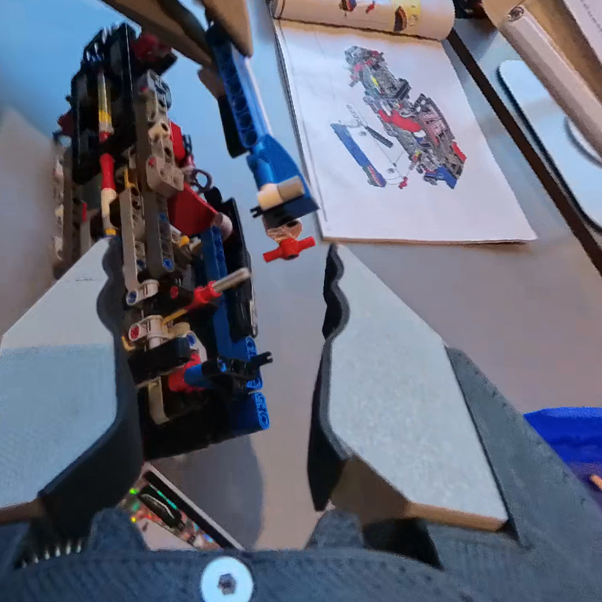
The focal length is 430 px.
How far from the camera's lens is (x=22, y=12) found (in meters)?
0.307

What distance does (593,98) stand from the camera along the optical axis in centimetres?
38.2

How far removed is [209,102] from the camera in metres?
0.342

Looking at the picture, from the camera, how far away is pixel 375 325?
0.102 metres

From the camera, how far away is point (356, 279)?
4.65 inches

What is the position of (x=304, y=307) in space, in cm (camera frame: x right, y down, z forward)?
(-0.2, 0.3, 29.9)

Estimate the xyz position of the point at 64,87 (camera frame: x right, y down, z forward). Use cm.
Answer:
(-18.0, -16.3, 29.5)

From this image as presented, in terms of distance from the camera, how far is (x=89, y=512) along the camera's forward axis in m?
0.064

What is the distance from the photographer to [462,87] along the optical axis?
0.476 metres

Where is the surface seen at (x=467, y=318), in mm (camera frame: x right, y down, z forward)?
(117, 11, 349)

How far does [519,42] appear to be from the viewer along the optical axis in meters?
0.417

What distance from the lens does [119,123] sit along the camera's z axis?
0.225 metres
